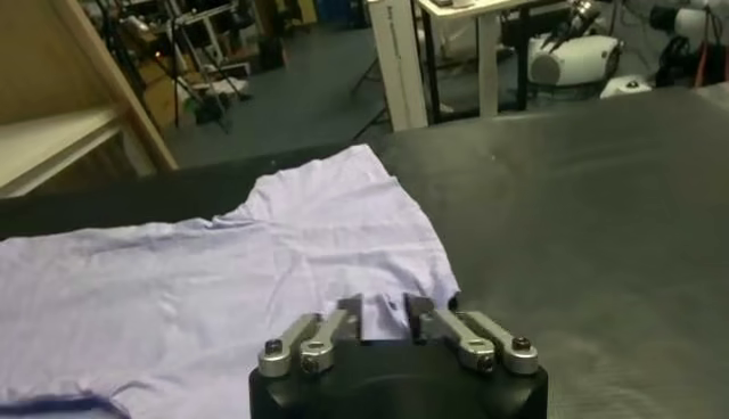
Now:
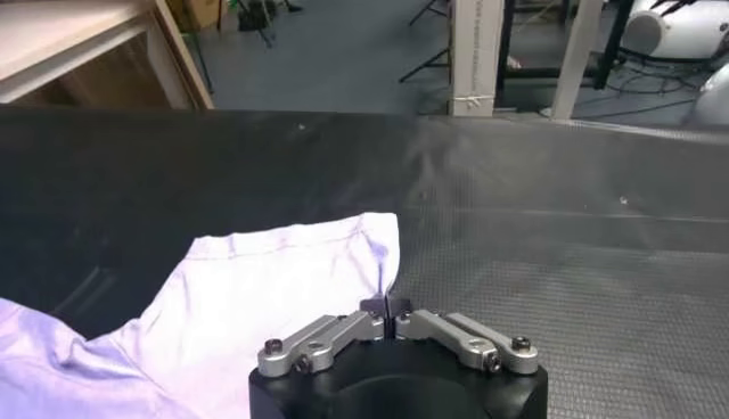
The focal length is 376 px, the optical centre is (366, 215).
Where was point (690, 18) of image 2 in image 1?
[577, 51]
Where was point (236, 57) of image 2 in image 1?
[197, 146]
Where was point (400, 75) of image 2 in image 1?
[351, 135]
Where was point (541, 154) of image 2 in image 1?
[440, 144]
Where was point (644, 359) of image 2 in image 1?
[501, 229]
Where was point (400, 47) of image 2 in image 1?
[346, 113]
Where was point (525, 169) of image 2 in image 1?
[430, 154]
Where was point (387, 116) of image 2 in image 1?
[334, 143]
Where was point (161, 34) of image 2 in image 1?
[133, 133]
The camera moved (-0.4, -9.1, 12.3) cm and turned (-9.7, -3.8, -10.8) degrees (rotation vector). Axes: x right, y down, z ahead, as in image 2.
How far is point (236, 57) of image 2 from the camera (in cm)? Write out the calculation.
In image 1: (197, 146)
Lens distortion: small
Without the rotation = (197, 146) rotated by (9.7, 3.8, 10.8) degrees = (240, 51)
Disparity in y = 51 - 57 = -6 px, too small to triangulate
Estimated depth ≈ 285.6 cm
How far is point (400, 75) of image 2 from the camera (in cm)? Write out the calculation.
In image 1: (351, 135)
Lens distortion: small
Without the rotation = (351, 135) rotated by (9.7, 3.8, 10.8) degrees = (398, 66)
Disparity in y = 66 - 75 = -9 px, too small to triangulate
Estimated depth ≈ 231.6 cm
